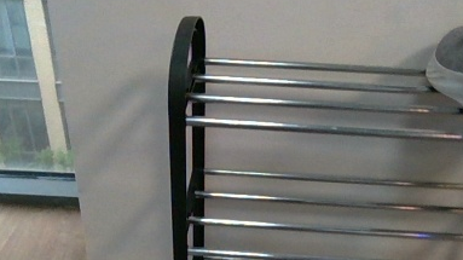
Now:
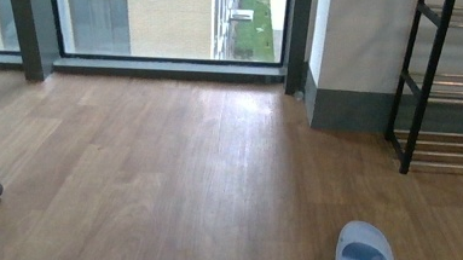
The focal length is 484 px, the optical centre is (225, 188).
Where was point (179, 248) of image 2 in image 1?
hidden
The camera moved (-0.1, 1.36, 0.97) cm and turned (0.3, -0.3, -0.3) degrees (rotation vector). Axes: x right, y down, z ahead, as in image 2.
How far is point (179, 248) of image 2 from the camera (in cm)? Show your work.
In image 1: hidden, so can't triangulate
Estimated depth: about 89.3 cm
